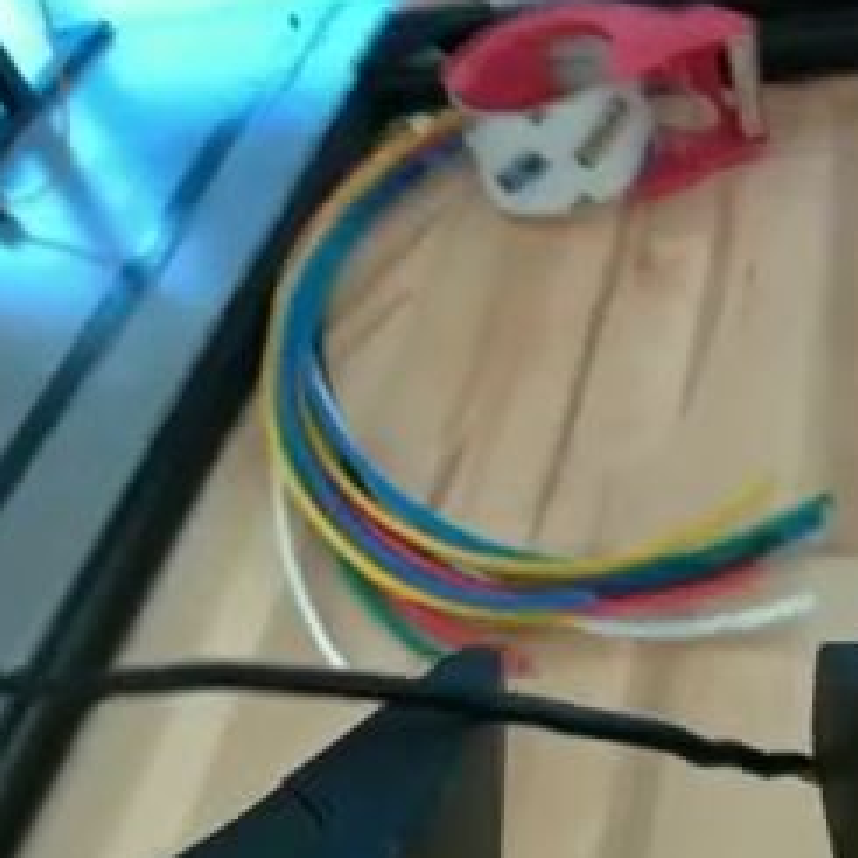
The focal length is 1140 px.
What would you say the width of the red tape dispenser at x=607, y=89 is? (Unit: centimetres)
I'd say 8.5 cm.
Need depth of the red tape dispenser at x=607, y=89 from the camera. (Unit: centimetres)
About 46.6 cm from the camera.
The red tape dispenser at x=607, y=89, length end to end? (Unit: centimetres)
12.2 cm or so.
